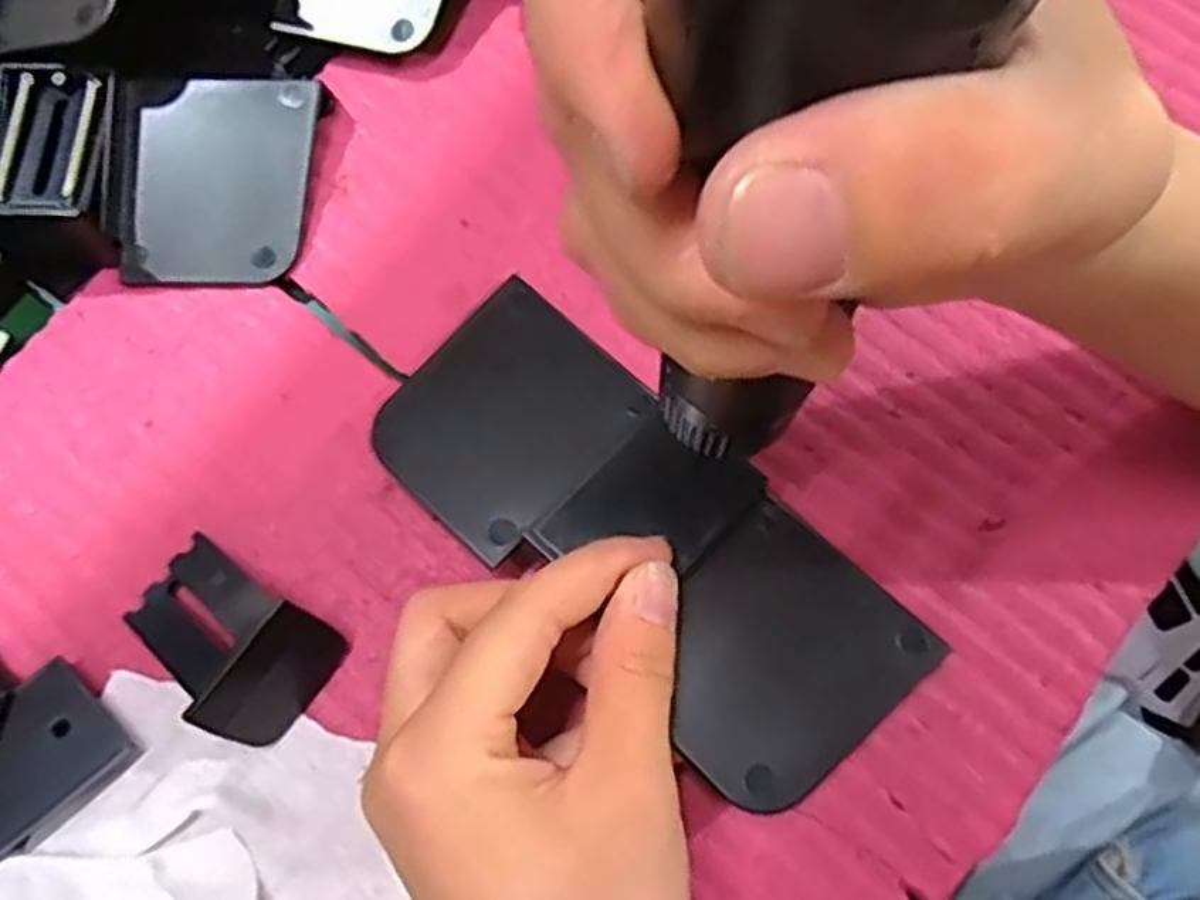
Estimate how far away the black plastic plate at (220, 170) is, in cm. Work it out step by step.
Edges: (121, 178), (310, 178)
Physical size ≈ 6.3 cm
Size in pixels = 310 - 121 = 189 px
Focal length ≈ 970 px
Distance from the camera = focal length × physical size / size in pixels = 970 × 6.3 / 189 = 32.3 cm
